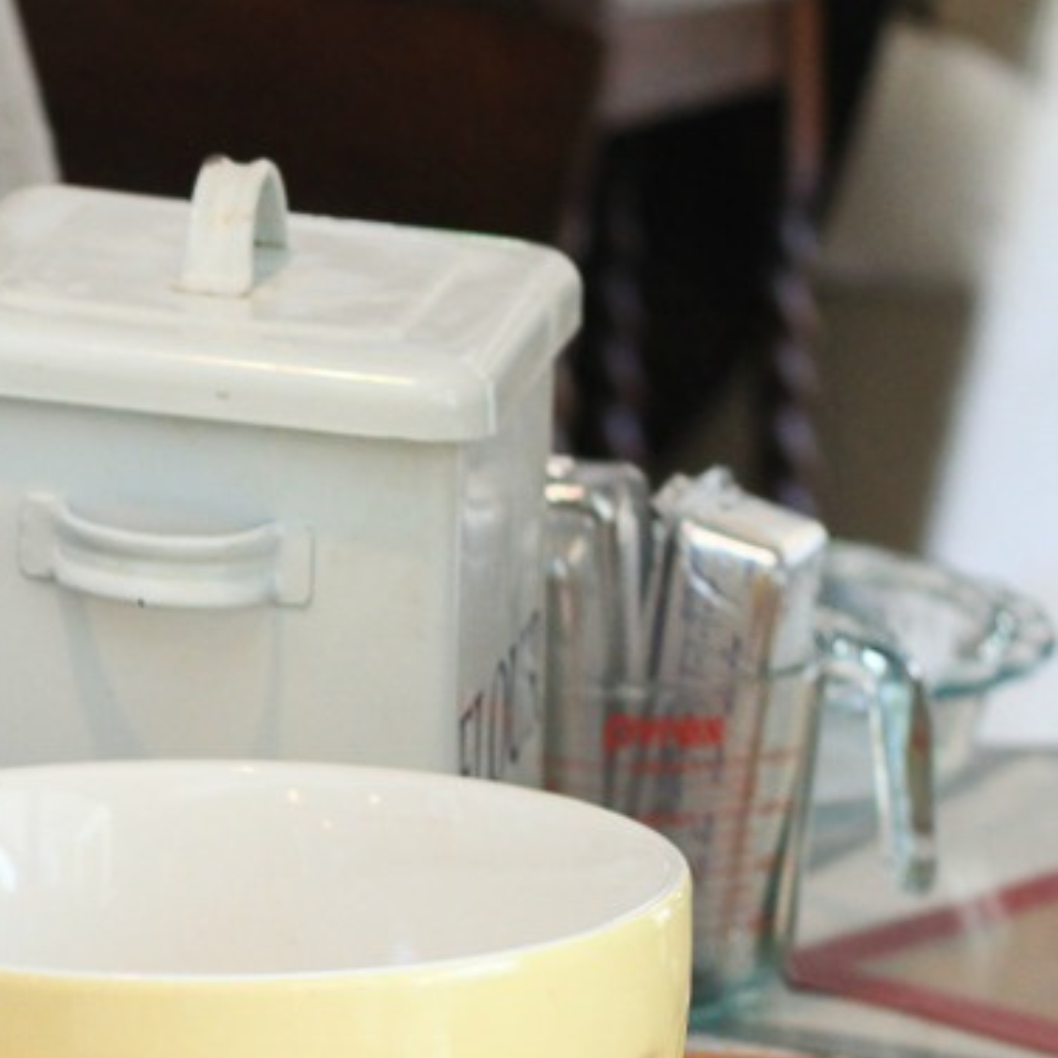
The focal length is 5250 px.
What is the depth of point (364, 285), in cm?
152.3
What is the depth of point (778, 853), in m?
1.704
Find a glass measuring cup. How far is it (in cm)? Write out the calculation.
Location: (747, 783)
Edge pixels: (547, 780), (932, 786)
Apparent size = sqrt((932 - 547)^2 + (786 - 780)^2) = 385 px
Actual size: about 12.4 cm
Distance from the camera = focal length * actual size / apparent size = 5250 * 12.4 / 385 = 169.1 cm
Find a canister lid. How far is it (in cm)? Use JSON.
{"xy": [249, 336], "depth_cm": 146.9}
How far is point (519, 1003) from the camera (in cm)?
126.7
